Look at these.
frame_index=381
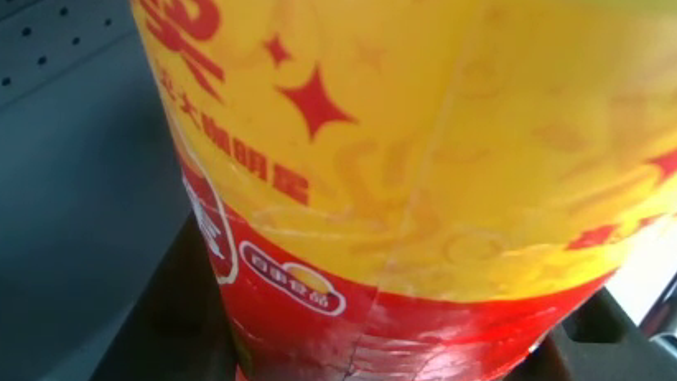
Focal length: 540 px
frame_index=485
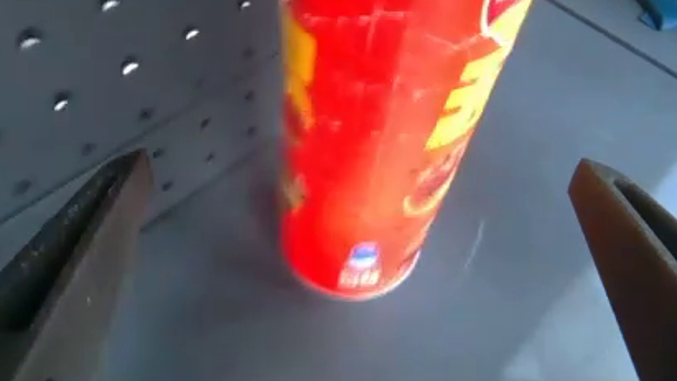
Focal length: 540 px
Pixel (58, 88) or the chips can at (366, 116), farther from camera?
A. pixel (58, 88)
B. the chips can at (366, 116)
A. pixel (58, 88)
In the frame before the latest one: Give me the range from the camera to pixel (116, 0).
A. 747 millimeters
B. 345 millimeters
B. 345 millimeters
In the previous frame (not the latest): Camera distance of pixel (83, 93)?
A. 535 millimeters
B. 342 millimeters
B. 342 millimeters
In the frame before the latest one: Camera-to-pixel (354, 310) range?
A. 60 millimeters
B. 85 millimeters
A. 60 millimeters
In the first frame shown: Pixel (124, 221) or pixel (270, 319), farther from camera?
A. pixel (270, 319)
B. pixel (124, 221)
B. pixel (124, 221)
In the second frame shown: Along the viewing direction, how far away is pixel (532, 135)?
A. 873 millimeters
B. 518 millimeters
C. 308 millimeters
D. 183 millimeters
C. 308 millimeters
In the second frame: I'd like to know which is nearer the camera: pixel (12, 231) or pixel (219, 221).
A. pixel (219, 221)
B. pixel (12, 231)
B. pixel (12, 231)
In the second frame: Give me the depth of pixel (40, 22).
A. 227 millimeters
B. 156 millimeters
B. 156 millimeters
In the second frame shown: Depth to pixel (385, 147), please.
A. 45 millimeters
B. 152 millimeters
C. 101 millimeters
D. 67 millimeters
B. 152 millimeters
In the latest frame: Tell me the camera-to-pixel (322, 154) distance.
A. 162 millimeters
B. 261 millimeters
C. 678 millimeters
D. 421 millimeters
A. 162 millimeters
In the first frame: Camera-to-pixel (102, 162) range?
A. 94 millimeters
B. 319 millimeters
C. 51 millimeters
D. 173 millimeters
B. 319 millimeters
